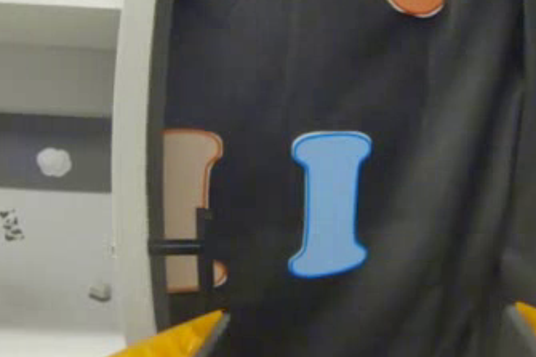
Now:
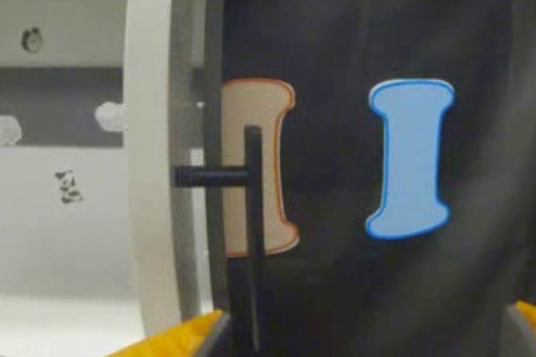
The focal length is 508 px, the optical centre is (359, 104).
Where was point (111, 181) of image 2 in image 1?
[50, 221]
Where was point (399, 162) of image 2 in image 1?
[319, 208]
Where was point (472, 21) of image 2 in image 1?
[392, 76]
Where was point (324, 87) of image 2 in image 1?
[250, 137]
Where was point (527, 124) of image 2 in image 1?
[439, 171]
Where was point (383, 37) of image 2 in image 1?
[306, 91]
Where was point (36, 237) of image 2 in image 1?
out of view
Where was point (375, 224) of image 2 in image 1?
[297, 264]
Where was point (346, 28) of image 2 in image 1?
[271, 81]
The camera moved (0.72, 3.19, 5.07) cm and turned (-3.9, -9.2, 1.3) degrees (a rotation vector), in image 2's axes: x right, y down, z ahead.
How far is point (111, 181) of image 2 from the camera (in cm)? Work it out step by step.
In image 1: (50, 221)
Lens distortion: too large to triangulate
Estimated depth ~ 55.6 cm
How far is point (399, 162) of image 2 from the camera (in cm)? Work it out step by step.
In image 1: (319, 208)
Lens distortion: too large to triangulate
Estimated depth ~ 71.2 cm
